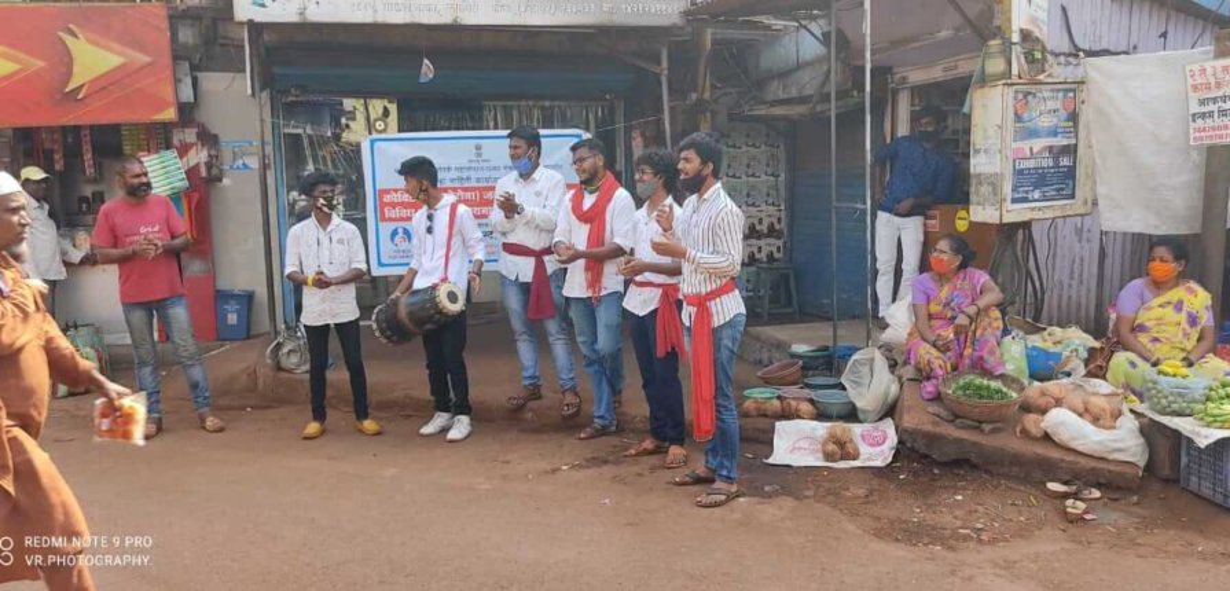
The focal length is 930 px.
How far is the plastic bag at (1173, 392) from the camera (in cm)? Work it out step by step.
Opposite edges: (1142, 389), (1208, 389)
Real size ~ 34.3 cm
Size in the image = 1208 - 1142 = 66 px
Depth = focal length * real size / size in the image = 930 * 34.3 / 66 = 483.3 cm
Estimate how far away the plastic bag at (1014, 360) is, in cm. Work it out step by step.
Opposite edges: (1019, 332), (1023, 382)
Real size ~ 30.7 cm
Size in the image = sqrt((1023 - 1019)**2 + (382 - 332)**2) = 50 px
Depth = focal length * real size / size in the image = 930 * 30.7 / 50 = 571.0 cm
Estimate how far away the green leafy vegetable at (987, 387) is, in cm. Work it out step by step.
Opposite edges: (949, 389), (1017, 393)
Real size ~ 37.4 cm
Size in the image = sqrt((1017 - 949)**2 + (393 - 389)**2) = 68 px
Depth = focal length * real size / size in the image = 930 * 37.4 / 68 = 511.5 cm
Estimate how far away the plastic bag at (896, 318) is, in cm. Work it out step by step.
Opposite edges: (904, 296), (894, 346)
Real size ~ 34.8 cm
Size in the image = sqrt((904 - 894)**2 + (346 - 296)**2) = 51 px
Depth = focal length * real size / size in the image = 930 * 34.8 / 51 = 634.6 cm
